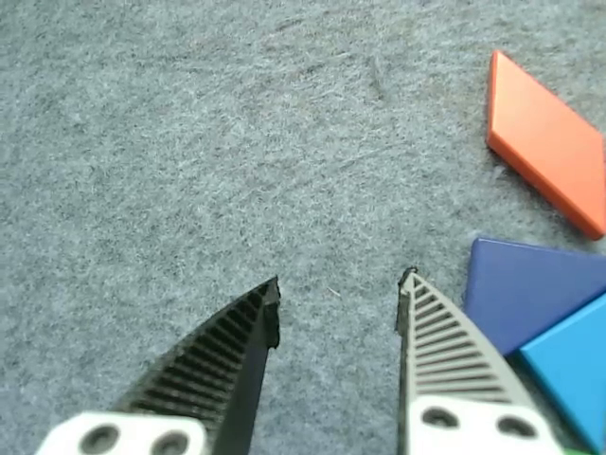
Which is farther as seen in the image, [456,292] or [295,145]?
[295,145]

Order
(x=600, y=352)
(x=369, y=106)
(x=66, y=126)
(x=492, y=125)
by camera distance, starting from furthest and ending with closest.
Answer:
1. (x=66, y=126)
2. (x=369, y=106)
3. (x=492, y=125)
4. (x=600, y=352)

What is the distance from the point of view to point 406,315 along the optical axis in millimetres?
115

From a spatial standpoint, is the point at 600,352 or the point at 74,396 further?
the point at 74,396

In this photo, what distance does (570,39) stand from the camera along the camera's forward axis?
0.161 metres

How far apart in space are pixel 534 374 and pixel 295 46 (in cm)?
15.3

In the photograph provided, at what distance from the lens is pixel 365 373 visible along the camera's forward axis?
0.474ft

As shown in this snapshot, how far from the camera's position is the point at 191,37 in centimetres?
19.9

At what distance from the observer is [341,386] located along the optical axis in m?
0.145

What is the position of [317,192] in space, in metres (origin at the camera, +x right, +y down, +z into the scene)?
(0.006, -0.013, 0.165)

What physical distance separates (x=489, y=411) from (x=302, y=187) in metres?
0.107

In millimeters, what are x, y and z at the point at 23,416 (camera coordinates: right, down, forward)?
(-108, 73, 165)

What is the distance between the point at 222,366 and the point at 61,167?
0.149 metres

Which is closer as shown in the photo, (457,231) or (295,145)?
(457,231)

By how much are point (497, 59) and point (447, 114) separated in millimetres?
25

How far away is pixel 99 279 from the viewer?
0.574 feet

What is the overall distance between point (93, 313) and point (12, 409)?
48 mm

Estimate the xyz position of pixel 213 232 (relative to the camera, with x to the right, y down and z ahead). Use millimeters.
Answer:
(-36, 2, 170)

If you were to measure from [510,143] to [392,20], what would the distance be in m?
0.075

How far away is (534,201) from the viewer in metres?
0.148

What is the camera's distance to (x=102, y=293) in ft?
0.568

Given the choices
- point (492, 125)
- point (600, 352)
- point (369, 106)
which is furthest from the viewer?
point (369, 106)

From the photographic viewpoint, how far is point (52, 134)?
20.0 centimetres
